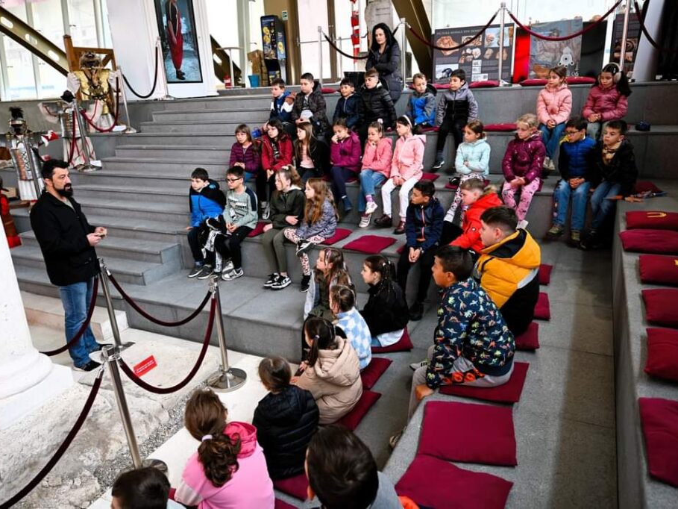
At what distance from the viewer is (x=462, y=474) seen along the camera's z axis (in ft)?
8.12

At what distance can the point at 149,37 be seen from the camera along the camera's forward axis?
32.4 feet

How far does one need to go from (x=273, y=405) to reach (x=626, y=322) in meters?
2.13

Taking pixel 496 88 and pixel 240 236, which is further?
pixel 496 88

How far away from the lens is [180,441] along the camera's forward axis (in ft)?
12.9

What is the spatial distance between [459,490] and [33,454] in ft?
10.5

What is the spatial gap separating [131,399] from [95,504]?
1.09 meters

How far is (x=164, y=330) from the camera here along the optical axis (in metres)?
5.80

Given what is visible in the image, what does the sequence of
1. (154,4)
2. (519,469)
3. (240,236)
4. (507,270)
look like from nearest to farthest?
1. (519,469)
2. (507,270)
3. (240,236)
4. (154,4)

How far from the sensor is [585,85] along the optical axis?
7.07 metres

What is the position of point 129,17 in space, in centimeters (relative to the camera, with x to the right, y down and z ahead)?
(-398, -450, 986)

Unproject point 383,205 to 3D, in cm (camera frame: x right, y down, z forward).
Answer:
(55, -60, 628)

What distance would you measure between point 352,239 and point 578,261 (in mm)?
2447

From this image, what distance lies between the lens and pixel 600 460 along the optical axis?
260 cm

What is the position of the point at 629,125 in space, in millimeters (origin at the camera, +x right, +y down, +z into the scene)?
(3927, -1751, 6828)

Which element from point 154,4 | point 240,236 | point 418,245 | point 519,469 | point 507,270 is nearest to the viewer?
point 519,469

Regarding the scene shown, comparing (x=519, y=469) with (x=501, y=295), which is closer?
(x=519, y=469)

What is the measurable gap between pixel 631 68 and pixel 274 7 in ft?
28.6

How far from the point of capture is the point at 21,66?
1637cm

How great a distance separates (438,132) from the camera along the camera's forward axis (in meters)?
6.91

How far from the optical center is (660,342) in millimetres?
2512

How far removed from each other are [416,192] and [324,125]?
2862 millimetres

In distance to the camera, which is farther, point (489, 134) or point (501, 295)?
point (489, 134)
